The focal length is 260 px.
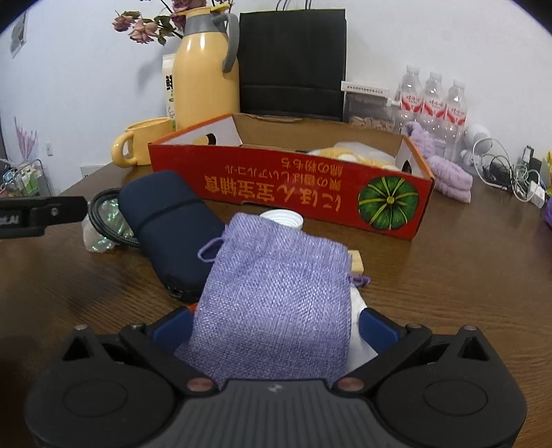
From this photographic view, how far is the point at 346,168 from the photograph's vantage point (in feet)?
0.716

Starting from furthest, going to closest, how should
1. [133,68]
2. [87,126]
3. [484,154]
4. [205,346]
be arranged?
[87,126]
[133,68]
[484,154]
[205,346]

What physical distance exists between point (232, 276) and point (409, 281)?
14.7 centimetres

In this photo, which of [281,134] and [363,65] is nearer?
[281,134]

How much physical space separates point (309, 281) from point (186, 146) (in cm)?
20.7

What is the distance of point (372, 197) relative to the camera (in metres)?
0.227

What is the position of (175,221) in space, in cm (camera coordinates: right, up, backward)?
(-7.7, 2.1, -18.5)

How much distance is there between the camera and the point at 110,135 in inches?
32.81

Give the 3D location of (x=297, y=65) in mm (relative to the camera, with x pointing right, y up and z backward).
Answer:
(45, 400, -456)

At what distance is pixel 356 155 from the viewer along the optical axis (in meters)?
0.237

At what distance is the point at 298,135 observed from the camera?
16.89 inches

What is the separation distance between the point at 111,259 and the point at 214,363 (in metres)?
0.161

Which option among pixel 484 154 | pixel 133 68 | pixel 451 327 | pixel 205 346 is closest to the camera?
pixel 205 346

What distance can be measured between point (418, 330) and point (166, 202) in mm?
197

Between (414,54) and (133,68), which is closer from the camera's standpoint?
(414,54)

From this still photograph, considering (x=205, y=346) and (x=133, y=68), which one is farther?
(x=133, y=68)

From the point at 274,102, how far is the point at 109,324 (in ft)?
1.803

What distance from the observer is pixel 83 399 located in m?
0.039

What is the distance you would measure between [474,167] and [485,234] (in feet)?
1.203

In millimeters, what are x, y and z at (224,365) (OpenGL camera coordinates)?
(-27, -61, -122)

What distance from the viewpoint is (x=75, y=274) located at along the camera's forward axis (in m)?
0.192

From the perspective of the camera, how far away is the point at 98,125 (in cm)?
81.7

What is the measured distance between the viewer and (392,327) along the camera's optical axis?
0.097 meters
